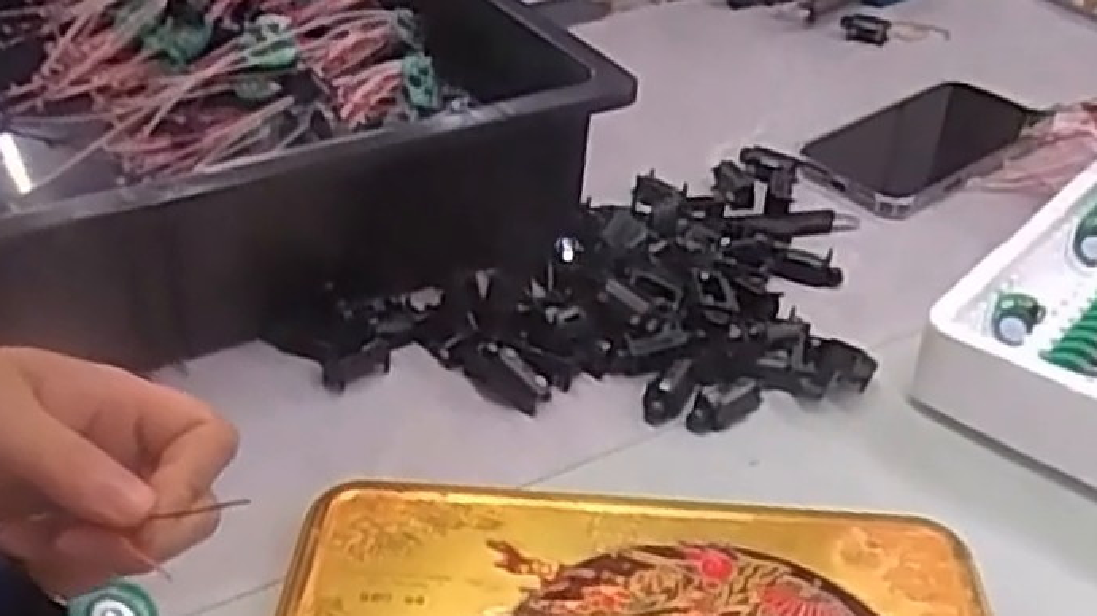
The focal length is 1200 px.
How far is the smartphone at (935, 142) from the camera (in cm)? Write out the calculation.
Opposite edges: (830, 190), (1021, 105)
Actual size across the view: about 12.2 cm
Size in the image = sqrt((1021 - 830)^2 + (190 - 105)^2) = 209 px
Depth = focal length * actual size / size in the image = 1200 * 12.2 / 209 = 70.0 cm
